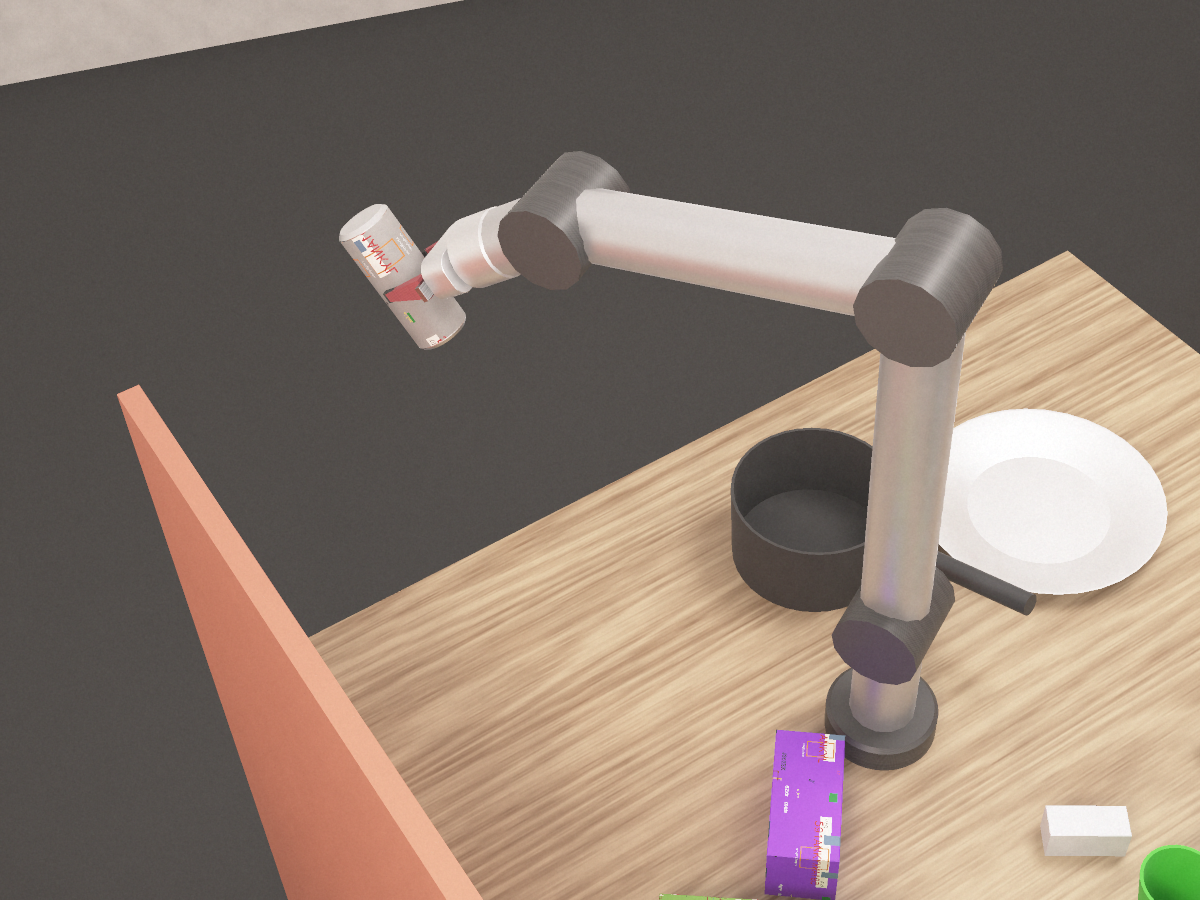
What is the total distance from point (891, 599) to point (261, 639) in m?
0.53

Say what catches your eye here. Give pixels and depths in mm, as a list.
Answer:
- pot (820, 514): 1920 mm
- block (1085, 830): 1618 mm

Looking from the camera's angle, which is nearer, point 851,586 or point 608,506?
point 851,586

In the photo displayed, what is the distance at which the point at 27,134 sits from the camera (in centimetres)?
347.5

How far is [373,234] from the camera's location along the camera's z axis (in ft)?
5.27

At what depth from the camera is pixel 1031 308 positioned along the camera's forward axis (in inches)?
83.67

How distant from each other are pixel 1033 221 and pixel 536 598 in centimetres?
165.9

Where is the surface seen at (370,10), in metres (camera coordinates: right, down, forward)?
(-0.467, -0.893, 3.683)

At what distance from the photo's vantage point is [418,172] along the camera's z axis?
131.89 inches

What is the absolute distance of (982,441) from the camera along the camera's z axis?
1.97 meters

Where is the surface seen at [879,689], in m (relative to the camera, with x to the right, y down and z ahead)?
(0.254, 0.218, 1.649)

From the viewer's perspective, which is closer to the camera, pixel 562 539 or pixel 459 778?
pixel 459 778

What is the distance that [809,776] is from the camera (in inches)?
64.06

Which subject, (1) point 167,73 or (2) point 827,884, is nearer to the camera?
(2) point 827,884

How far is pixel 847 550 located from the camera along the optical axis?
1769mm

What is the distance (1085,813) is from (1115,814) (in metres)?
0.03

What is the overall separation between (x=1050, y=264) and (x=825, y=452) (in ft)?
1.54

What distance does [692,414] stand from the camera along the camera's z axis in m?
2.91
